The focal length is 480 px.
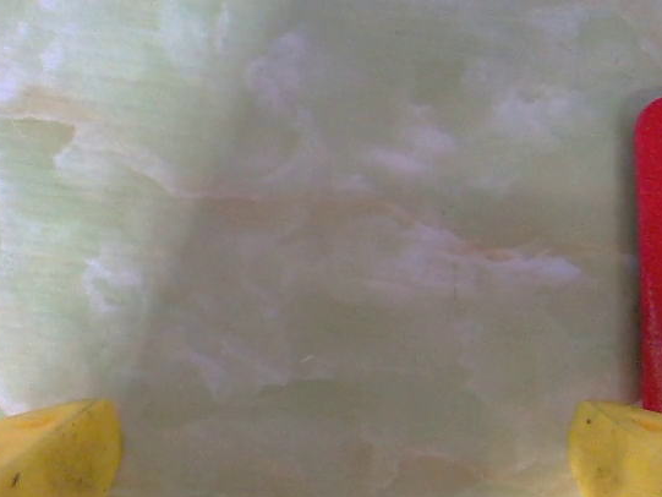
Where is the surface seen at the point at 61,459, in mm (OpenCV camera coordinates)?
(-43, 34, 77)

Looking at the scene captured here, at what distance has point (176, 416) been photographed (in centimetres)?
9.6

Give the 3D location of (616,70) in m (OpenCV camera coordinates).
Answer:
(0.056, -0.035, 0.093)

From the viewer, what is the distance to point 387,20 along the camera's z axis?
93 mm

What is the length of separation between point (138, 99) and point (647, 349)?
0.11 metres

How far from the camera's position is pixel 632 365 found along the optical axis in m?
0.10

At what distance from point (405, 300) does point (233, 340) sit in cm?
3.5

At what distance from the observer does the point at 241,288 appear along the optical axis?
0.311ft

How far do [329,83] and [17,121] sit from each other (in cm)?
6.1

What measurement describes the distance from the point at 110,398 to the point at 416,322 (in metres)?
0.06

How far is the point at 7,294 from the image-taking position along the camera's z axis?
0.311ft

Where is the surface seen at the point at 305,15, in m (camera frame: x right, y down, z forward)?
(-0.005, -0.045, 0.093)

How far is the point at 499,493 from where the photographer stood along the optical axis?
9.6 centimetres

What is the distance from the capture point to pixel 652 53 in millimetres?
93

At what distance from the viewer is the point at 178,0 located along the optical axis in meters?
0.09

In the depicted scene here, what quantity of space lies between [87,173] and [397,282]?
0.211ft

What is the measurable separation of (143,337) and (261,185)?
1.49 inches

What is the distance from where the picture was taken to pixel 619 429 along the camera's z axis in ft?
0.26
